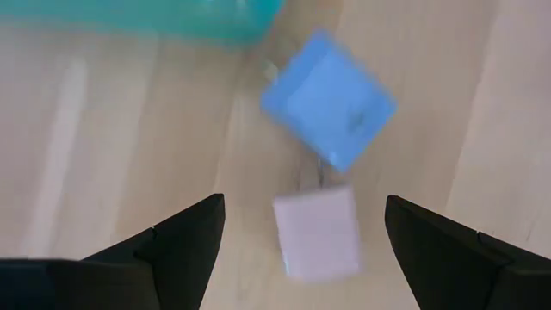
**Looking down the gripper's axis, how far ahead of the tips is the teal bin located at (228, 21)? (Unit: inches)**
3.2

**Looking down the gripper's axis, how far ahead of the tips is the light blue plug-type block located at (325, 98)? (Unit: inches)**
1.7

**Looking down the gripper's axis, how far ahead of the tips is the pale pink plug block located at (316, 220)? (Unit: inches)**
1.2

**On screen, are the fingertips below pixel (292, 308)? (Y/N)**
N

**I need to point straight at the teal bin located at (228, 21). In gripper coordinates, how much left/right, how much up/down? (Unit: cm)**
3.9 to the left / 7.5 up

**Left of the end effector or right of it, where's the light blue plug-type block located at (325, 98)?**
right

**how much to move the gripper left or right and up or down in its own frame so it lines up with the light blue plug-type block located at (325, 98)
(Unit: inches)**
0.5 to the right / 1.4 up

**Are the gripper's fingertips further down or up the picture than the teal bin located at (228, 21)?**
down

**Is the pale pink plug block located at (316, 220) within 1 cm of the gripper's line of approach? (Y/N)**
N

